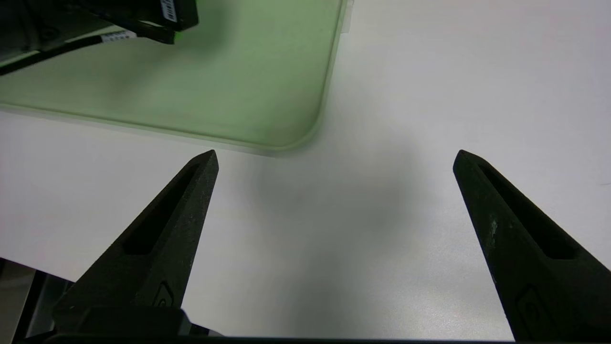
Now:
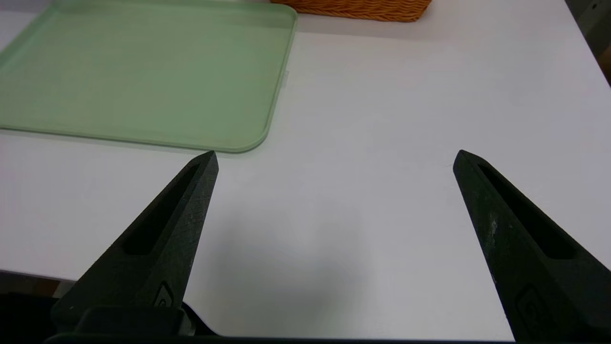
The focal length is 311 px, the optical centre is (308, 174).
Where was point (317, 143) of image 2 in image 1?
[393, 132]
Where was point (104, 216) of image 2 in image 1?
hidden
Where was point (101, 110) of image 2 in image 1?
[120, 83]
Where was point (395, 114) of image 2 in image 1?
[524, 78]
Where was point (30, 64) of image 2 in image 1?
hidden
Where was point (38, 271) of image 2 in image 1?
hidden
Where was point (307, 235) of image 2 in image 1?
[373, 275]
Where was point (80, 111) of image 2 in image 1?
[99, 85]
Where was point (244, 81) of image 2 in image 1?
[288, 26]
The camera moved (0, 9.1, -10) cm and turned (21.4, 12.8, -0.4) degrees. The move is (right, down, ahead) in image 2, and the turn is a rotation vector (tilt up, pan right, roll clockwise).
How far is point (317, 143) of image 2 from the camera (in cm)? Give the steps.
Same point in image 1: (393, 132)
Lens distortion: small
Without the rotation = (393, 132) rotated by (-21.4, -12.8, 0.4) degrees = (322, 250)
Disparity in y = 250 - 143 = 107 px
Pixels from centre = 250 - 174 = 76 px
Depth = (focal length * move down - pixels from centre * move ahead) / disparity = (311 * 9.1 - 76 * (-10)) / 107 = (2830.1 - (-760)) / 107 = 3590.1 / 107 = 33.6 cm
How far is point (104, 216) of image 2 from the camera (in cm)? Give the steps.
Same point in image 1: hidden, so can't triangulate
Estimated depth: about 29.3 cm
